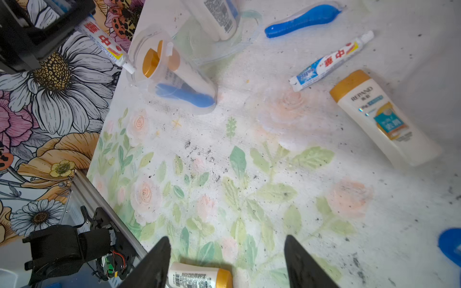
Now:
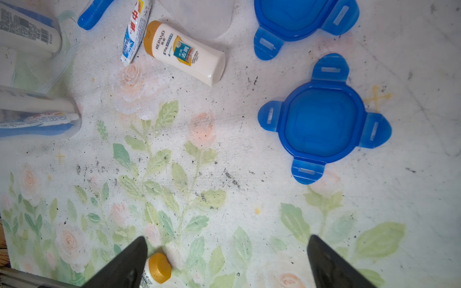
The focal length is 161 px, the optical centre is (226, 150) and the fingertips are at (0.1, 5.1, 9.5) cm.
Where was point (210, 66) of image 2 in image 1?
[421, 157]
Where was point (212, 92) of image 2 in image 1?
[386, 171]
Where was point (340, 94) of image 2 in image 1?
out of view
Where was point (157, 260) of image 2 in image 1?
[227, 278]
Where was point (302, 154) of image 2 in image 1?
out of view
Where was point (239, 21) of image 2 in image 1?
out of view
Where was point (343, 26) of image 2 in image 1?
out of view
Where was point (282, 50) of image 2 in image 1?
out of view
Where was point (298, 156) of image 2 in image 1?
out of view
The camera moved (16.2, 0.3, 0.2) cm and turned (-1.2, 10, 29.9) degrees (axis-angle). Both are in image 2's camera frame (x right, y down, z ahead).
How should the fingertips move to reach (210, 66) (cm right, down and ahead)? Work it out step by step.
Same point in image 1: (421, 157)
Lens distortion: small
Corrected for the turn = (421, 157) rotated by (1.2, -10, -29.9) degrees = (346, 76)
Parallax in x = 346 − 210 = 136 px
Pixels from centre = 346 − 226 = 120 px
Depth = (focal length × move right − pixels from centre × move ahead) / parallax = (161 × 16.2 − 120 × 0.2) / 136 = (2608.2 − 24) / 136 = 2584.2 / 136 = 19.0 cm
Right of the camera ≈ -1.8 cm
Down from the camera ≈ -9.2 cm
From the fingertips = (right, down, depth) − fingertips = (-1.8, -9.2, 19.0) − (0.1, 5.1, 9.5) = (-1.9, -14.3, 9.5) cm
Between the fingers? no
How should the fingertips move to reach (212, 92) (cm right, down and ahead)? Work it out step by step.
Same point in image 1: (386, 171)
Lens distortion: small
Corrected for the turn = (386, 171) rotated by (1.2, -10, -29.9) degrees = (329, 100)
Parallax in x = 329 − 212 = 117 px
Pixels from centre = 329 − 226 = 103 px
Depth = (focal length × move right − pixels from centre × move ahead) / parallax = (161 × 16.2 − 103 × 0.2) / 117 = (2608.2 − 20.6) / 117 = 2587.6 / 117 = 22.1 cm
Right of the camera ≈ -1.9 cm
Down from the camera ≈ -7.4 cm
From the fingertips = (right, down, depth) − fingertips = (-1.9, -7.4, 22.1) − (0.1, 5.1, 9.5) = (-2.0, -12.5, 12.6) cm
Between the fingers? no
